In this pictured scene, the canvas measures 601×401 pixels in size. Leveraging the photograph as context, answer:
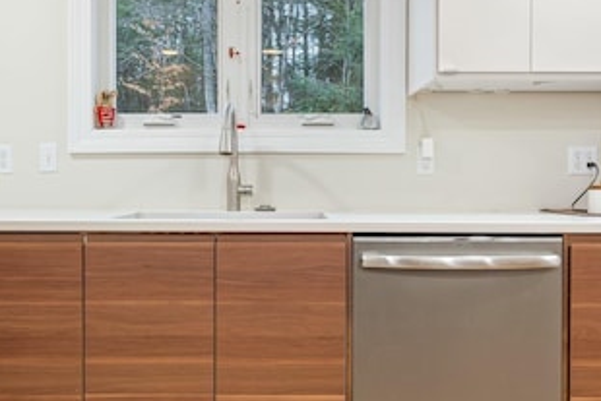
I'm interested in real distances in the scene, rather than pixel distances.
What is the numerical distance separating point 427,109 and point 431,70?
37cm

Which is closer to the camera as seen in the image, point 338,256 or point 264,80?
point 338,256

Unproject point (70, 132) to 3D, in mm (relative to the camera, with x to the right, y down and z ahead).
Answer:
(-878, -262, 2601)

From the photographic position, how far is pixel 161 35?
2731mm

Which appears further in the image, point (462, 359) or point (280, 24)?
point (280, 24)

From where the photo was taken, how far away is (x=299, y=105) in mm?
2709

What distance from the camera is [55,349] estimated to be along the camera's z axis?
1987 millimetres

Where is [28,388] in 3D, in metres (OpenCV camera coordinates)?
(-0.79, 0.55, 2.00)

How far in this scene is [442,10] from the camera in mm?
2139

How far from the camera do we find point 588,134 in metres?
2.54

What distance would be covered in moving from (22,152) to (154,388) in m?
1.17

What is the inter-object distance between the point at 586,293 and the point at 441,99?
966 mm

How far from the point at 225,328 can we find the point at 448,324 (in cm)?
65

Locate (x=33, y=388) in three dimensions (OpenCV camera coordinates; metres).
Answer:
(-0.77, 0.55, 2.00)

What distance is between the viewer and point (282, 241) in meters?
1.96

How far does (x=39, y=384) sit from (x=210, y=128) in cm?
114

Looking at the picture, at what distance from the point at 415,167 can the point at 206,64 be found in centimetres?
94

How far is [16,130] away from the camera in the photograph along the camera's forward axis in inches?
103

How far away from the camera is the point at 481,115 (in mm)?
2562

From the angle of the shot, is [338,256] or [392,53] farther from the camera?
[392,53]

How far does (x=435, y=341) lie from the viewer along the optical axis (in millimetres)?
1939
